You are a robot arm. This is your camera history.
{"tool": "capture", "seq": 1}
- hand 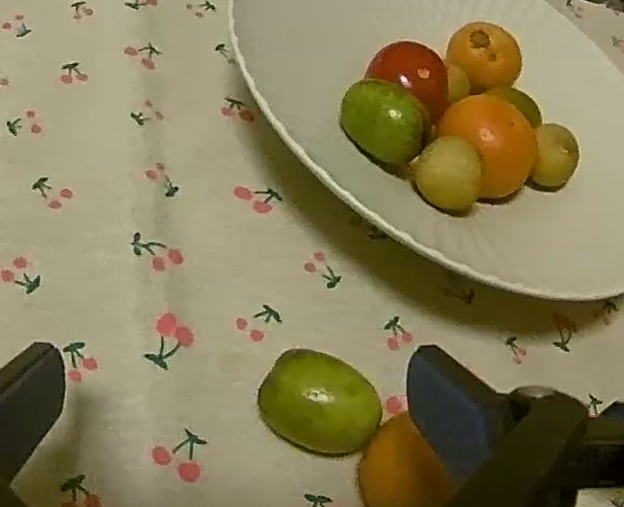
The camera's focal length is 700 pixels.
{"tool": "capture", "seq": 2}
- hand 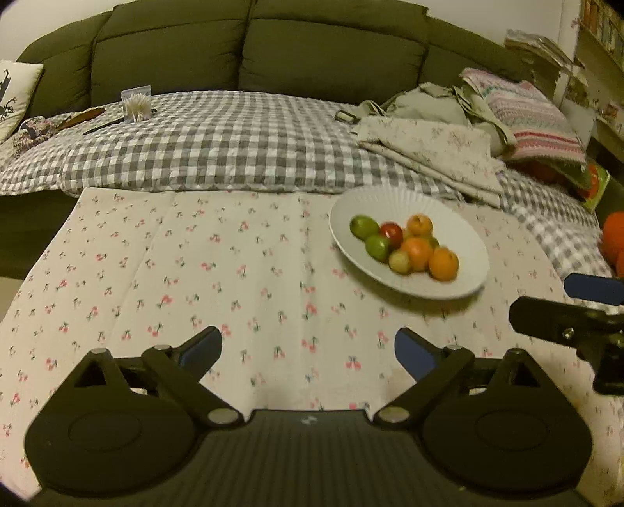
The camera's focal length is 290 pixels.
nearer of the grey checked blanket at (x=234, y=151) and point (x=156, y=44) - The grey checked blanket at (x=234, y=151).
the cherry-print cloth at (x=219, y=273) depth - 315 mm.
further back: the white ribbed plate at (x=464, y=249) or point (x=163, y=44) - Point (x=163, y=44).
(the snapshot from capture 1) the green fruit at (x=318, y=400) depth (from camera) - 189 mm.
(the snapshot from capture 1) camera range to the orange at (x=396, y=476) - 181 mm.
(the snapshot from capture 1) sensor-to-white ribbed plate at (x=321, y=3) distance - 291 mm.
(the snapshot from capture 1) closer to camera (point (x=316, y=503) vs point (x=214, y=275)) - Point (x=316, y=503).
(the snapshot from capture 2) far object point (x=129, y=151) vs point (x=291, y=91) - Point (x=291, y=91).
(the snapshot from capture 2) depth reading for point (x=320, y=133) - 503 mm.
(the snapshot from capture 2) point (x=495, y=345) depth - 272 mm.
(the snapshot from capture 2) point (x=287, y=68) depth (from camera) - 747 mm.
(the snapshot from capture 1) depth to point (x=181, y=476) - 182 mm.
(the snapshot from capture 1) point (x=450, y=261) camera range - 206 mm.
